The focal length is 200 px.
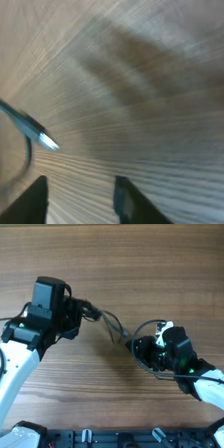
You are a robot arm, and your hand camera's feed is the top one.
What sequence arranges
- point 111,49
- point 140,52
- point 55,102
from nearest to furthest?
point 140,52
point 111,49
point 55,102

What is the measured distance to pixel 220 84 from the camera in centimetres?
10.9

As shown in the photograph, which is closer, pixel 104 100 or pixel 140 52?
pixel 140 52

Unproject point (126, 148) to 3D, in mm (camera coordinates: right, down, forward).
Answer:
(11, 30, 171)

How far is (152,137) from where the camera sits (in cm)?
14.8

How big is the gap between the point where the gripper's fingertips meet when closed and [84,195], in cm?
16.4

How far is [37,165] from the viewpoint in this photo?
366mm

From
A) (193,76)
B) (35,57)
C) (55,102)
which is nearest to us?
(193,76)

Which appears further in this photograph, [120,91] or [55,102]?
[55,102]

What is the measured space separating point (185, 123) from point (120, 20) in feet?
0.28

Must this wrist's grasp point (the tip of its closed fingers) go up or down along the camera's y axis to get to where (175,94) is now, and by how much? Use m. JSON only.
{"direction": "up", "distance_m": 0.045}

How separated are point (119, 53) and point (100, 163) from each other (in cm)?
10.9

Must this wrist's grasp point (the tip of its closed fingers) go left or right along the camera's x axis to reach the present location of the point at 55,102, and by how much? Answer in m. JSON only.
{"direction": "left", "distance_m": 0.060}

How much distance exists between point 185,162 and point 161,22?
3.42 inches

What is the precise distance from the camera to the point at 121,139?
0.569ft

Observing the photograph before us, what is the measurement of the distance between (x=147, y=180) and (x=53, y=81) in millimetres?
162

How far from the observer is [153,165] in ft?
0.50

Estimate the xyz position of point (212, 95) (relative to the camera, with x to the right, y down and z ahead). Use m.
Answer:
(0.052, -0.009, 0.114)

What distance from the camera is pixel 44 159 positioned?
329 mm

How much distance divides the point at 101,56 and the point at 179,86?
7.6 cm

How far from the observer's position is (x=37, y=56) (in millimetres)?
273

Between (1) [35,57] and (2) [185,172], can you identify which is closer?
(2) [185,172]

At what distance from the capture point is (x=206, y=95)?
115mm

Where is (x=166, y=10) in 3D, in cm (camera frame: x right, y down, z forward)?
(3.1, -5.9, 12.2)

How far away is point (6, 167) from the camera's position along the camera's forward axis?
0.63 metres

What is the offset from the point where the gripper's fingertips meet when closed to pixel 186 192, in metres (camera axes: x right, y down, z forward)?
(0.061, 0.016, 0.042)

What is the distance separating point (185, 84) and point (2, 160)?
72.5cm
